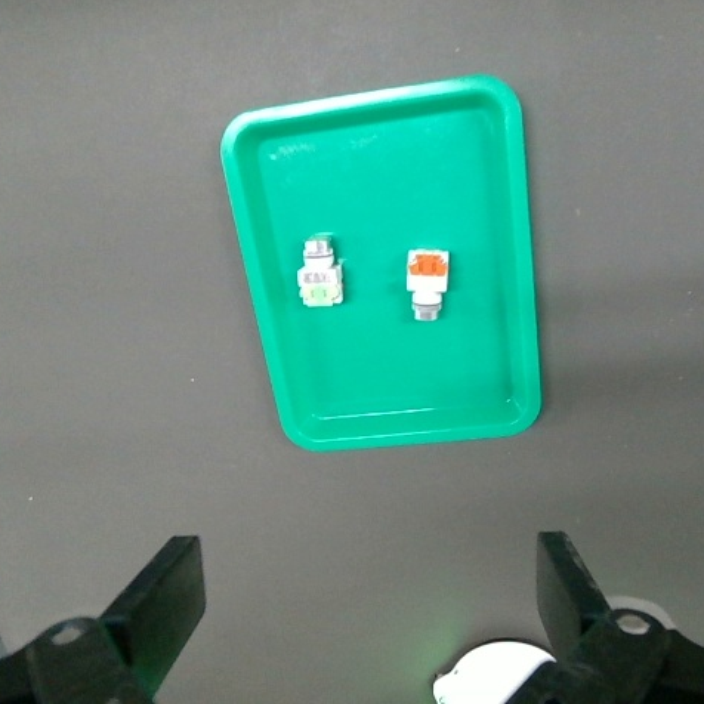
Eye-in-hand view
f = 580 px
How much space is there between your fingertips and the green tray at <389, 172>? The gap is 43.1 centimeters.
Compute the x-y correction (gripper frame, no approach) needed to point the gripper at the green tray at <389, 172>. Move 0.7 centimeters to the left and 19.8 centimeters up.
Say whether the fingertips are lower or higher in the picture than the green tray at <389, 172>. The fingertips are lower in the picture.
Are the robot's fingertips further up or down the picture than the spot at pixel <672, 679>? In the picture, the robot's fingertips appear further up.
